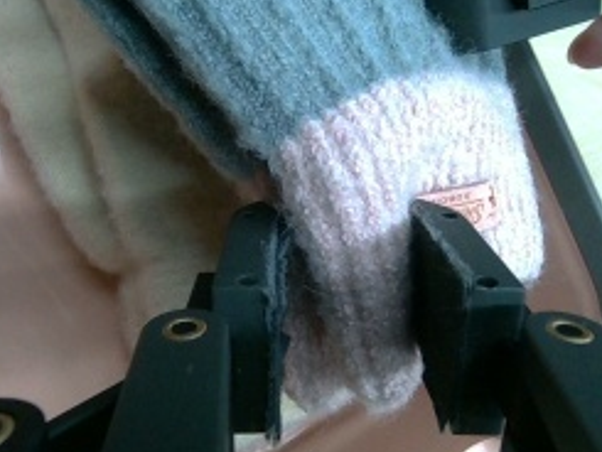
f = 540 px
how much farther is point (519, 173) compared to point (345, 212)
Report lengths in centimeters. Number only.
2.7
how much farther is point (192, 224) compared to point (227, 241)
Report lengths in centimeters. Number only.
7.1
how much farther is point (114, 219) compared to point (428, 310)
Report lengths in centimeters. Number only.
6.7
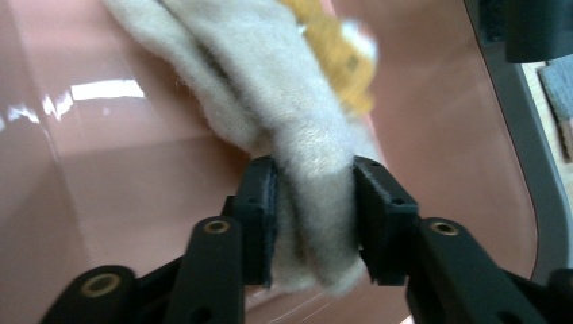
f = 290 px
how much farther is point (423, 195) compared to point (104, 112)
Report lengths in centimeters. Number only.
4.4
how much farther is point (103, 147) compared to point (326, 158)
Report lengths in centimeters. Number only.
4.6
